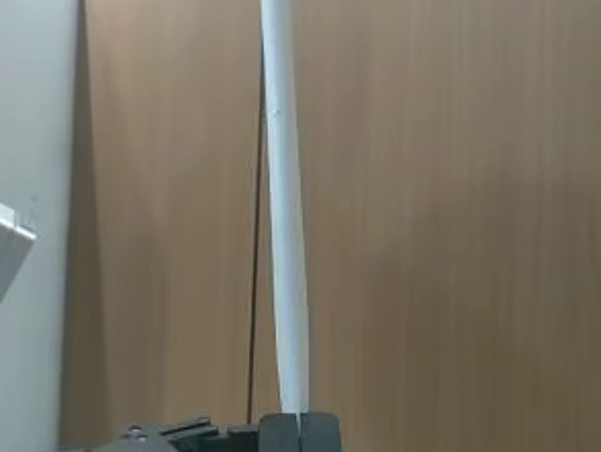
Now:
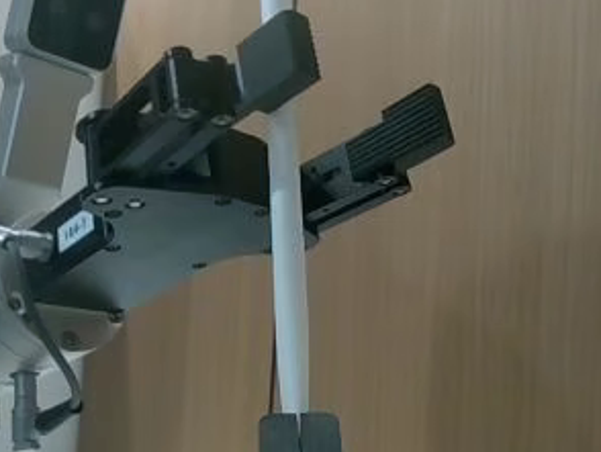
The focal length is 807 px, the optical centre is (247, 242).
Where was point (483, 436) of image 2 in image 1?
[463, 419]
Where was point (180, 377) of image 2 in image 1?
[164, 372]
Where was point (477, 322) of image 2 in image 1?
[454, 307]
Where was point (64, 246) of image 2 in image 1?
moved
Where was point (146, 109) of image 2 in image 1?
moved
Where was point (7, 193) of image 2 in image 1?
moved
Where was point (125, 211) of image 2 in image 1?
moved
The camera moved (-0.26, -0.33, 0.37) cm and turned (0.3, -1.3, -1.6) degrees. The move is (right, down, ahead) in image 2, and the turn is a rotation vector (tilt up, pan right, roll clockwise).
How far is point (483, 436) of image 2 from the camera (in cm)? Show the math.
Match in image 1: (463, 419)
Lens distortion: small
With the camera's turn undone = (463, 419) rotated by (-0.3, 1.3, 1.6) degrees = (478, 431)
Disparity in x = 478 − 483 = -5 px, too small to triangulate
Estimated depth ≈ 60.6 cm
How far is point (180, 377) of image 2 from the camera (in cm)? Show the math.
Match in image 1: (164, 372)
Lens distortion: small
With the camera's turn undone = (164, 372) rotated by (-0.3, 1.3, 1.6) degrees = (179, 374)
Disparity in y = 374 − 377 = -3 px, too small to triangulate
Estimated depth ≈ 90.1 cm
